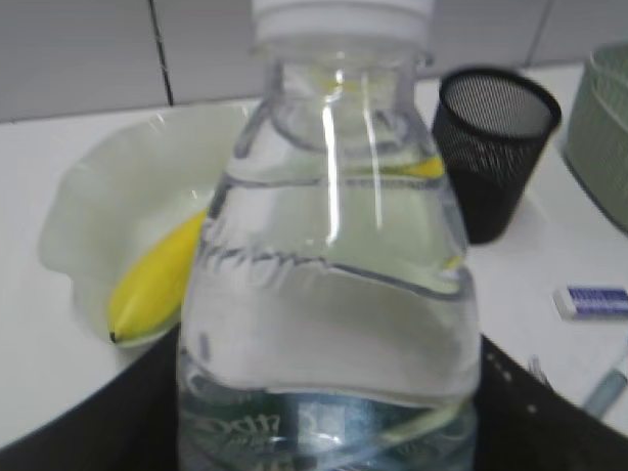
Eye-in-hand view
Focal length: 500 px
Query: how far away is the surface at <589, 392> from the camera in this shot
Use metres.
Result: 0.315 m
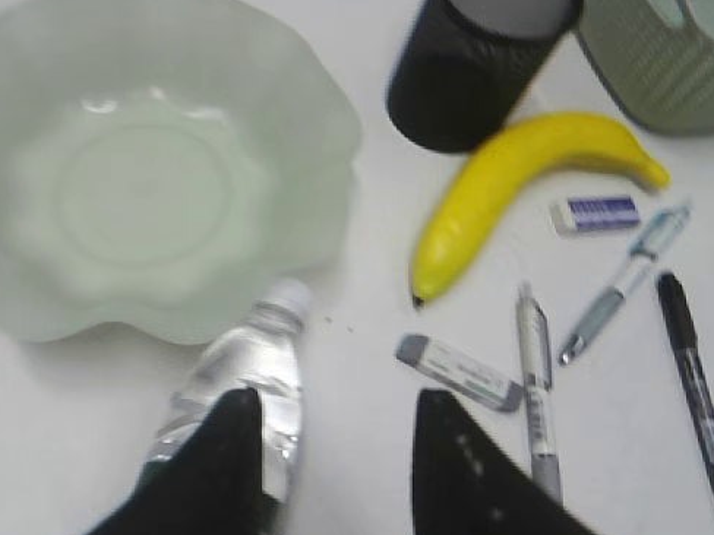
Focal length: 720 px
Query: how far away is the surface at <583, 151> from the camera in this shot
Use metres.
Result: 0.427 m
